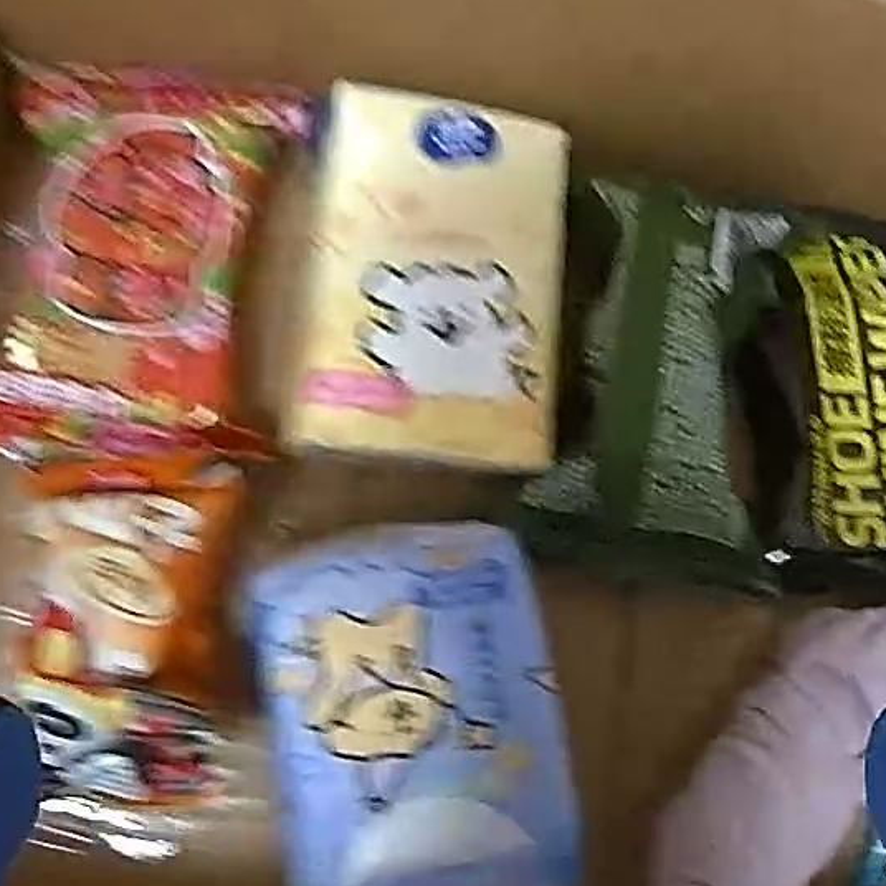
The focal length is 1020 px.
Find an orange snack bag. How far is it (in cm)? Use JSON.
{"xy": [116, 604], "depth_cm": 20.7}
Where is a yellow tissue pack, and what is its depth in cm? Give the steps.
Pixel: (423, 270)
Edges: (413, 458), (450, 101)
Apparent span = √((450 - 413)² + (458 - 101)²) = 359 px
True span ≈ 8.7 cm
Distance = focal length · true span / apparent span = 1020 · 8.7 / 359 = 24.7 cm
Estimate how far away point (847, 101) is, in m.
0.238
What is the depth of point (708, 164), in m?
0.275
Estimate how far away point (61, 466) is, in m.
0.224
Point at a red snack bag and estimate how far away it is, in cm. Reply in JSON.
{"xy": [136, 257], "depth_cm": 23.8}
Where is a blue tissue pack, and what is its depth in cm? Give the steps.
Pixel: (414, 719)
Edges: (266, 753), (563, 706)
Apparent span = √((563 - 266)² + (753 - 706)²) = 301 px
True span ≈ 7.0 cm
Distance = focal length · true span / apparent span = 1020 · 7.0 / 301 = 23.7 cm
